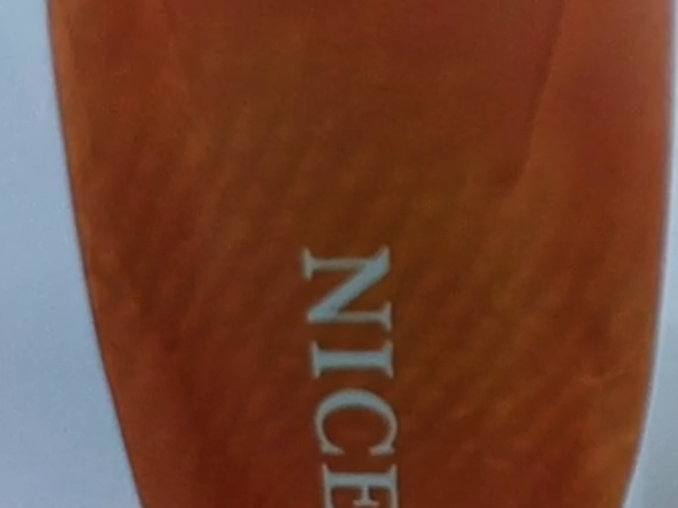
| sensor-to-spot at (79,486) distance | 623 millimeters |
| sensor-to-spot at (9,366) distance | 647 millimeters |
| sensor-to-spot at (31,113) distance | 634 millimeters |
